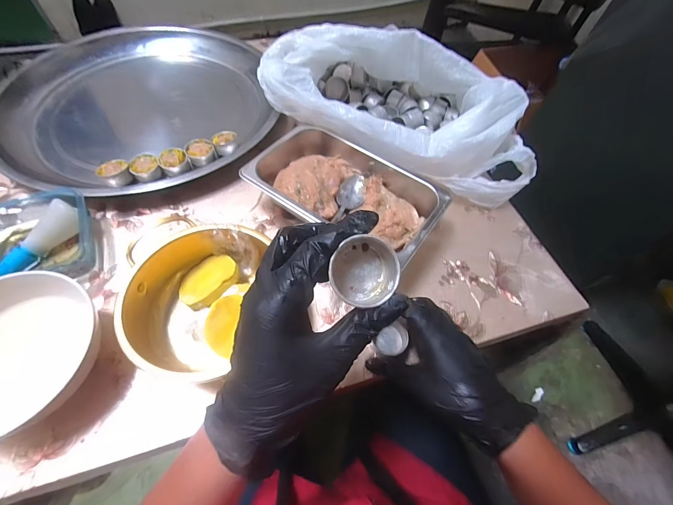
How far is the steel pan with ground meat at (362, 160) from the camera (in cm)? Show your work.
Endpoints: (262, 151), (429, 233)
True size ≈ 27.2 cm
Size in pixels = √((429 - 262)² + (233 - 151)²) = 186 px
Focal length ≈ 310 px
Depth = focal length · true size / size in pixels = 310 · 27.2 / 186 = 45.3 cm
